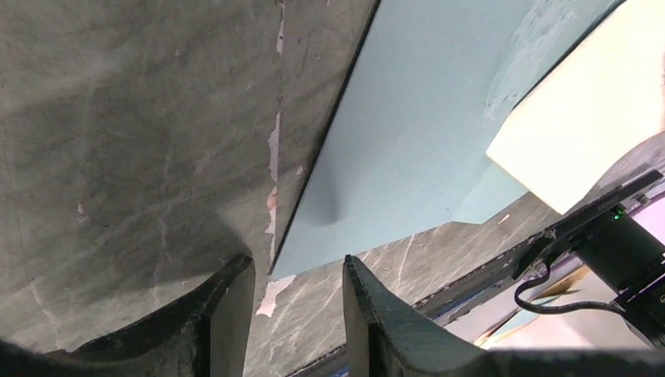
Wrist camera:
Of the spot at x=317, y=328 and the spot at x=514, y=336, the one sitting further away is the spot at x=514, y=336.
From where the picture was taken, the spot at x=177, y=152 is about 3.9 inches away.
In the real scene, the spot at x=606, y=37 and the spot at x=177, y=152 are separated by 6.2 inches, point to point.
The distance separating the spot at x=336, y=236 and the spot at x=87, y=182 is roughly 3.9 inches.
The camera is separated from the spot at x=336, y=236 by 6.8 inches.
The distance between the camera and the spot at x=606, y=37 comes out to 6.6 inches.
